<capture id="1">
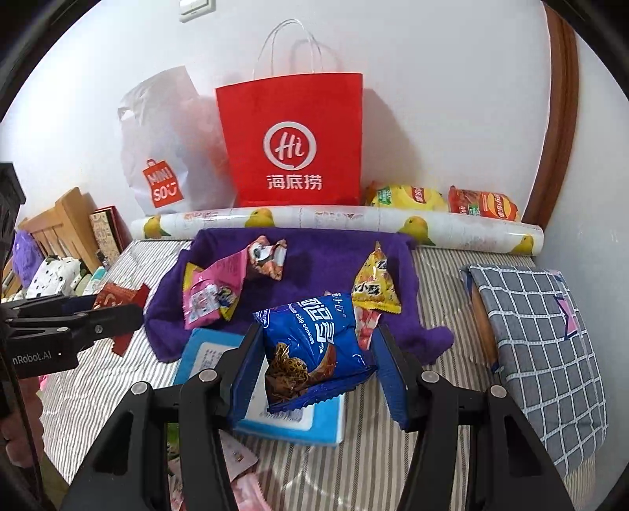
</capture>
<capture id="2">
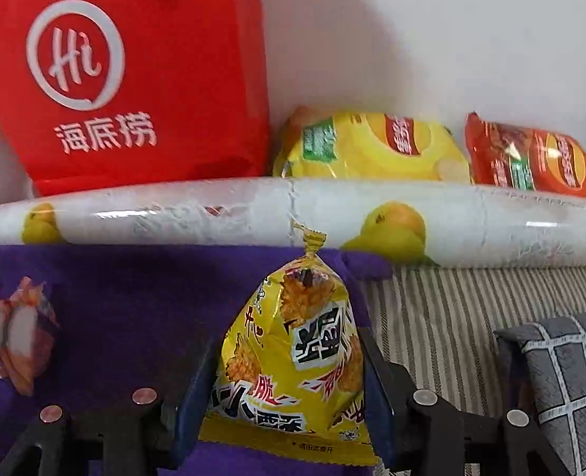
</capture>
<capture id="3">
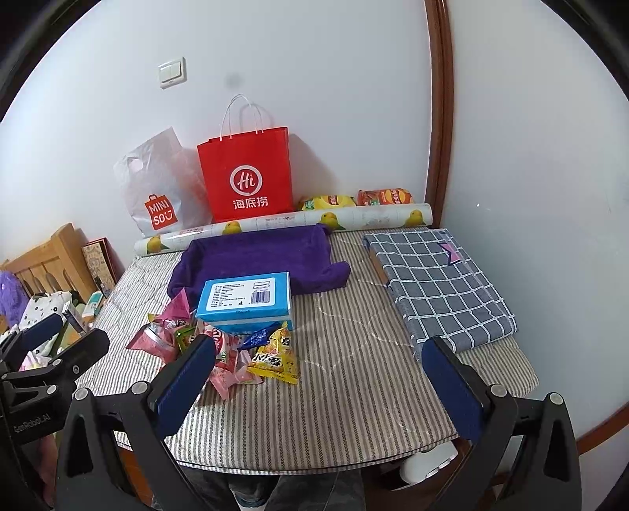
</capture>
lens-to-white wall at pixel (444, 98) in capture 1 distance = 338 millimetres.
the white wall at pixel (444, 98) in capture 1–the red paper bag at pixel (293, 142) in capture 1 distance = 313 millimetres.
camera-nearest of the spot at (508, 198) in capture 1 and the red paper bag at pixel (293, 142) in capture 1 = The red paper bag at pixel (293, 142) in capture 1.
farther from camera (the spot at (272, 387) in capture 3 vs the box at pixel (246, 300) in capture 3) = The box at pixel (246, 300) in capture 3.
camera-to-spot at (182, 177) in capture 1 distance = 364 millimetres.
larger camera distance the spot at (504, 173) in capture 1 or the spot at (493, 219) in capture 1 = The spot at (504, 173) in capture 1.
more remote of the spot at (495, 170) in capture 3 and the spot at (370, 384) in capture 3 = The spot at (495, 170) in capture 3.
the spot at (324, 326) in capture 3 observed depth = 396 millimetres.
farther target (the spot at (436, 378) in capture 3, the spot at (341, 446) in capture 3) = The spot at (341, 446) in capture 3.
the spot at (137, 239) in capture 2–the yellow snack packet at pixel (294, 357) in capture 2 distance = 148 millimetres.
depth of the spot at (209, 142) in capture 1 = 368 millimetres.
